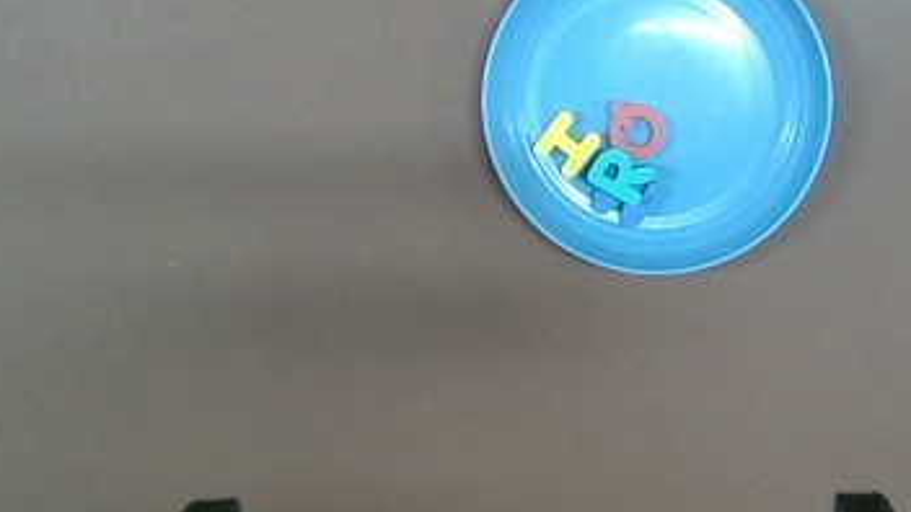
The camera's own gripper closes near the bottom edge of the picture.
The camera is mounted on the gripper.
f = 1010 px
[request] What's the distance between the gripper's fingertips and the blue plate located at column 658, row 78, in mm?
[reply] 431
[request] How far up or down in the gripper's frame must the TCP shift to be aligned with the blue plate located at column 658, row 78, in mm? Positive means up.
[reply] 50
